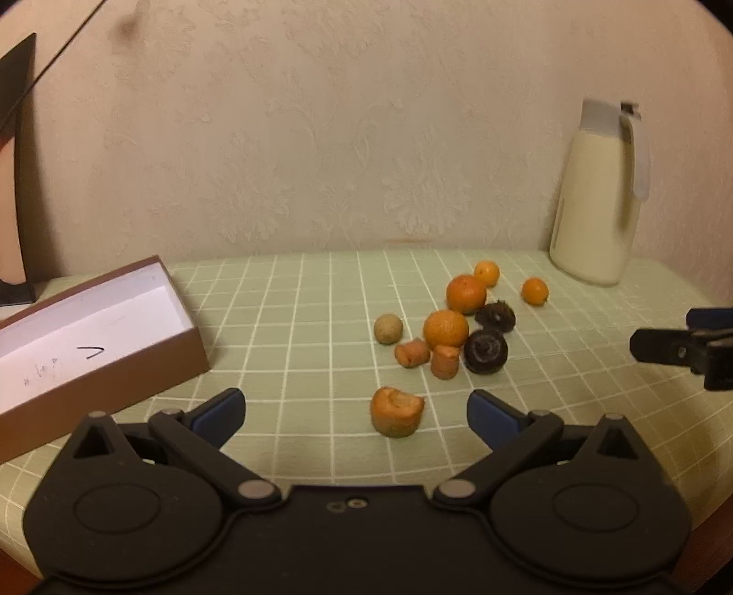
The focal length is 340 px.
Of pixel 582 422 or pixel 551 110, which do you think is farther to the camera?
pixel 551 110

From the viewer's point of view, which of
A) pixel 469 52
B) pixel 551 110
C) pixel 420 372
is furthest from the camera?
pixel 551 110

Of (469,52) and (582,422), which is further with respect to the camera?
(469,52)

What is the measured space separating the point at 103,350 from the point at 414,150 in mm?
465

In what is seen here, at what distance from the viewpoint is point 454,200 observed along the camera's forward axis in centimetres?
48.1

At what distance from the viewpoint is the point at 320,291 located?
1.272ft

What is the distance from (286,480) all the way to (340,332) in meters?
0.161

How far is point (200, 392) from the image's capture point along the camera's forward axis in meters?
0.252

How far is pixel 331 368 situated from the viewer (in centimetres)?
28.1

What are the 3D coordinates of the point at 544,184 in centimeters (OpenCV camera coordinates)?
(30.2, -20.7, 47.0)

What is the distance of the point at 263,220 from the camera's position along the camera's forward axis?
0.474 meters

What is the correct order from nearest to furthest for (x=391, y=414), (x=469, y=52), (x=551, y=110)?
(x=391, y=414), (x=469, y=52), (x=551, y=110)

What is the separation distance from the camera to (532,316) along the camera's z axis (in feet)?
1.137

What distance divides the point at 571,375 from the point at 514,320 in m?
0.081

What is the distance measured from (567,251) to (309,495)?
0.495m

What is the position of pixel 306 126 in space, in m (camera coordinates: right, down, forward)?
(-0.072, -0.250, 0.408)

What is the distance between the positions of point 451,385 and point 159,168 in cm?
48.0

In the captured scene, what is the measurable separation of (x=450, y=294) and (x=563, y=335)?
134 mm

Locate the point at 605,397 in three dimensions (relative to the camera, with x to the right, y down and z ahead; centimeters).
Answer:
(21.8, 7.6, 23.7)

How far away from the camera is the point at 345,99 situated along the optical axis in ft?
1.285

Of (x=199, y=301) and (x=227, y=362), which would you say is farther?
(x=199, y=301)

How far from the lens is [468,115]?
412mm

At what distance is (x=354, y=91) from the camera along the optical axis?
388mm
